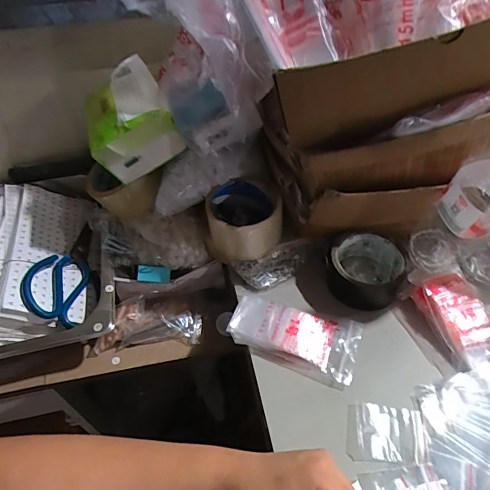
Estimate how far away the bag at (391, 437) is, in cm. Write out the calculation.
Edges: (346, 434), (424, 434)
Real span ≈ 7.3 cm
Span in pixels = 424 − 346 = 78 px
Focal length ≈ 390 px
Distance from the camera = focal length × real span / span in pixels = 390 × 7.3 / 78 = 36.5 cm
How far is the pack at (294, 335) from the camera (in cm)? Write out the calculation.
Edges: (227, 323), (355, 359)
Real span ≈ 14.6 cm
Span in pixels = √((355 − 227)² + (359 − 323)²) = 133 px
Distance from the camera = focal length × real span / span in pixels = 390 × 14.6 / 133 = 42.8 cm
